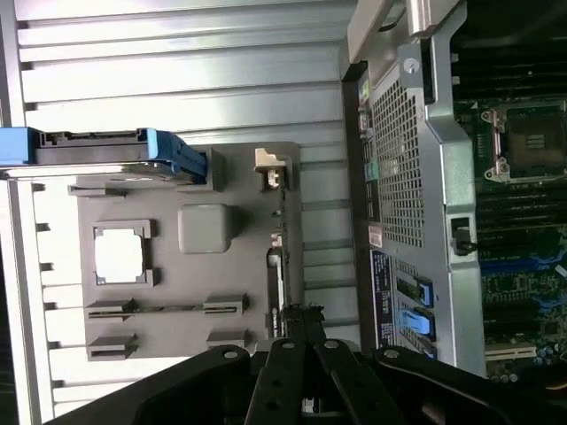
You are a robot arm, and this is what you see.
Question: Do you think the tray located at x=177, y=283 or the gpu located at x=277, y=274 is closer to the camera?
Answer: the gpu

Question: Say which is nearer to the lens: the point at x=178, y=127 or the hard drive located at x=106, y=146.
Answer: the hard drive located at x=106, y=146

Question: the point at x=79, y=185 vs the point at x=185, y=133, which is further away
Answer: the point at x=185, y=133

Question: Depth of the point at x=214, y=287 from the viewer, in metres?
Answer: 0.342 m

